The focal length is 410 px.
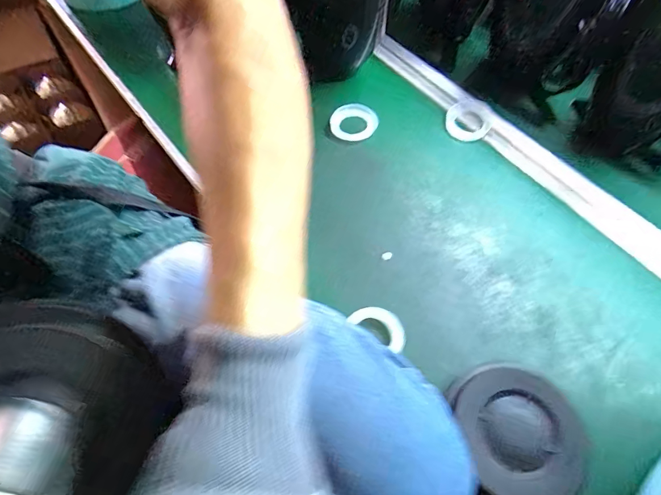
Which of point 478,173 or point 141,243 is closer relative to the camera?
point 141,243

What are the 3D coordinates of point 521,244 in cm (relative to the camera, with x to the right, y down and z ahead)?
(21.5, -0.4, 46.3)

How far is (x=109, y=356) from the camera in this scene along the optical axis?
29.0cm

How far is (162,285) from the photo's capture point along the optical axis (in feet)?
1.089

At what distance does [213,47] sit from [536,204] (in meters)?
0.420

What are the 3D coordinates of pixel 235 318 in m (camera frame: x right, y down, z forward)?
(-0.039, 0.029, 0.169)

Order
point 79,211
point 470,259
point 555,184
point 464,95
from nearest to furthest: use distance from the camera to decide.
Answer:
point 79,211, point 470,259, point 555,184, point 464,95

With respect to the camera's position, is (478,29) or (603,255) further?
(478,29)

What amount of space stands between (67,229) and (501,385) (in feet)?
1.292

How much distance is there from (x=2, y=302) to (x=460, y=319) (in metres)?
0.383

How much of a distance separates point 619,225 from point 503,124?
18.5 cm

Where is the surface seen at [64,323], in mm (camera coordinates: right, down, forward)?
(-185, 53, 285)

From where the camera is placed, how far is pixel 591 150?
1.851 feet

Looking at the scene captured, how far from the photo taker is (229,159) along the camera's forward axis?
19.4cm

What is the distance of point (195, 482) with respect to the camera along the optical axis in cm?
14.1

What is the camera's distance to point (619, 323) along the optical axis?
42.6 cm

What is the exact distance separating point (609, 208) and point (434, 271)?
0.231 m

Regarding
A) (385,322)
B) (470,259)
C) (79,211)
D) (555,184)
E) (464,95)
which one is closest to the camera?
(79,211)

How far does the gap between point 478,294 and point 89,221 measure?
0.380 metres

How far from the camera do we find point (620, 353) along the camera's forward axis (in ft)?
1.345

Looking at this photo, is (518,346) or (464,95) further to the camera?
(464,95)

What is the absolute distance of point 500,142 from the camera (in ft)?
1.746

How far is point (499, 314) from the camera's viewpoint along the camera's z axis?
0.428 m
